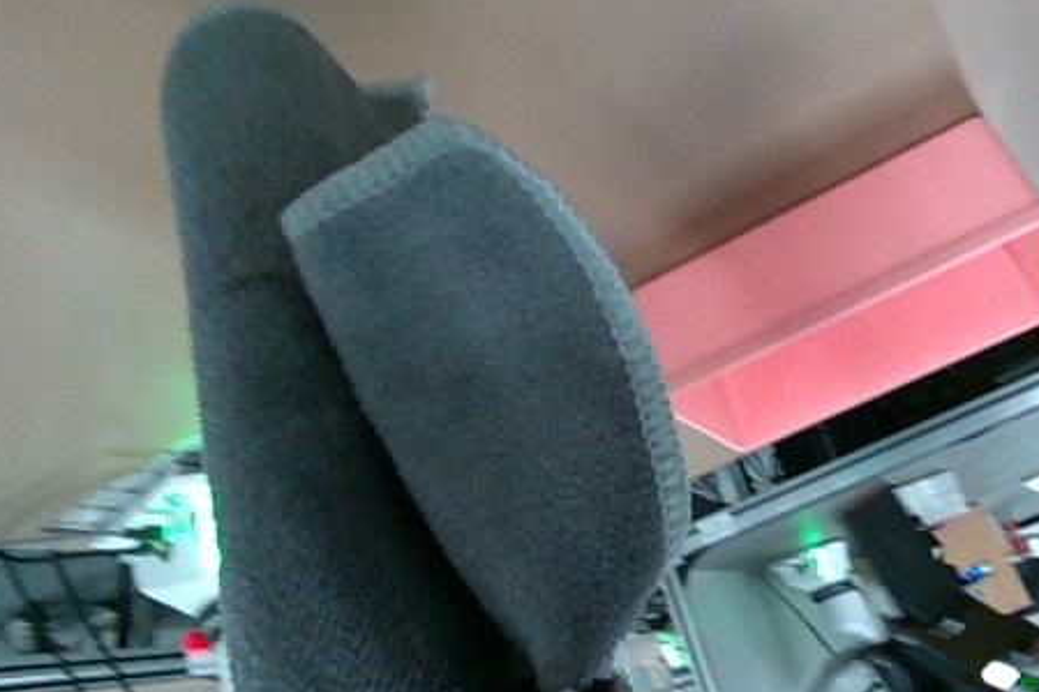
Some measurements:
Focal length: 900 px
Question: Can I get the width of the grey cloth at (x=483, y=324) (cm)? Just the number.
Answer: 5

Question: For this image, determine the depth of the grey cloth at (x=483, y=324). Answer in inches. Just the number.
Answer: 6

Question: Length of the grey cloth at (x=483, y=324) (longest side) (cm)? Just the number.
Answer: 9

